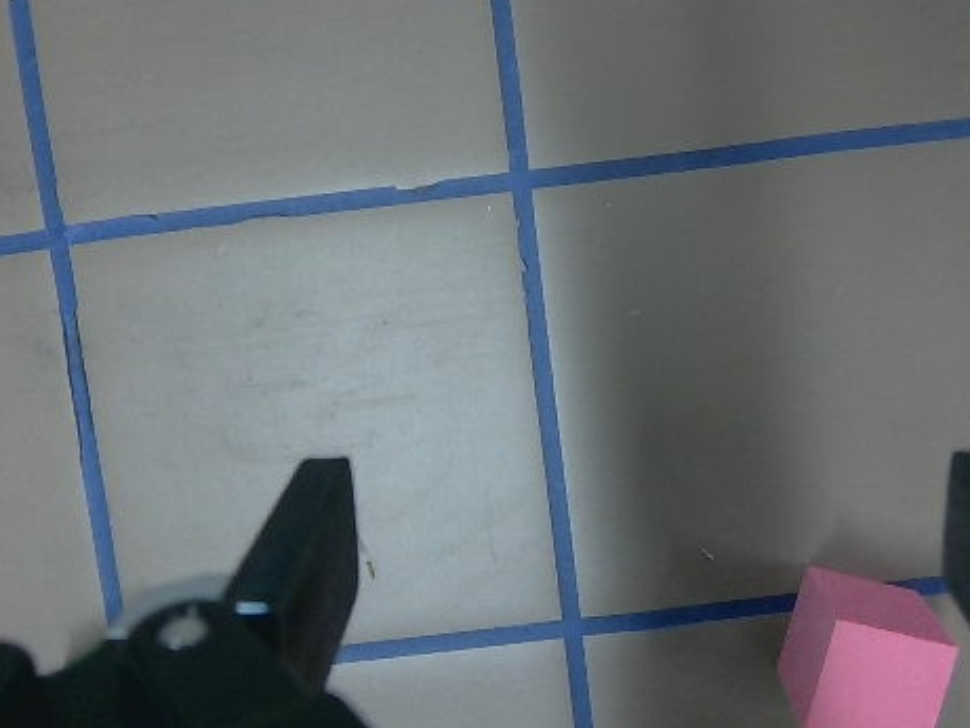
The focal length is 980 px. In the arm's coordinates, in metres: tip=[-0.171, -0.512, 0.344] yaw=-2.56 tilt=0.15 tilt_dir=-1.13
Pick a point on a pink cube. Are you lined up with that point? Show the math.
Pink cube: at (867, 651)
Spot straight below the gripper: (604, 271)
Error right in the picture ≈ 0.118 m
Error up in the picture ≈ -0.172 m
Picture right, in the arm's axes = (cos(yaw), sin(yaw)) = (cos(-2.56), sin(-2.56)) = (-0.836, -0.549)
Picture up, in the arm's axes = (-sin(yaw), cos(yaw)) = (0.549, -0.836)
Move = error right × picture right + error up × picture up = 0.118 × (-0.836, -0.549) + (-0.172) × (0.549, -0.836) = (-0.193, 0.079) m
Target = tip + move = (-0.171, -0.512) + (-0.193, 0.079) = (-0.364, -0.433) m
Distance to move = √((-0.193)² + 0.079²) = 0.209 m
Lined up (within 0.02 m)? 0.209 ≥ 0.02, so no
